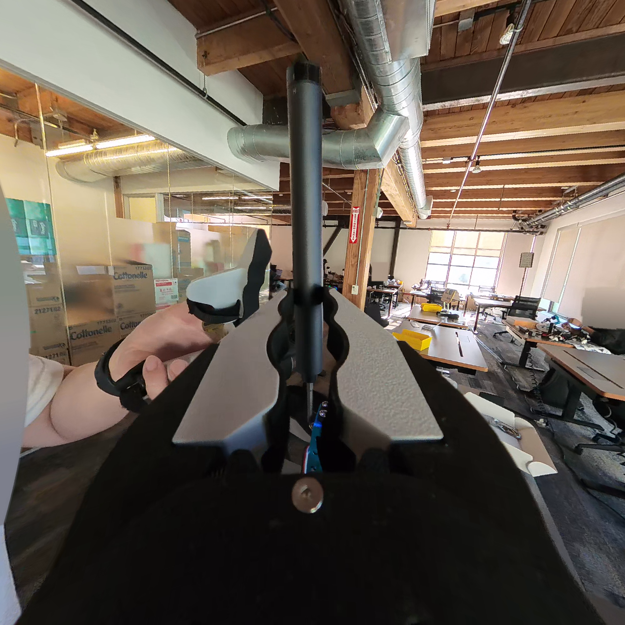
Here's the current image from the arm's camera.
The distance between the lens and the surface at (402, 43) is 5.0ft.
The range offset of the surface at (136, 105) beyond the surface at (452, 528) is 6.6ft.
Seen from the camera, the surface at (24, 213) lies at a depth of 5.5ft.
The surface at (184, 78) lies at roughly 7.4ft from the camera.
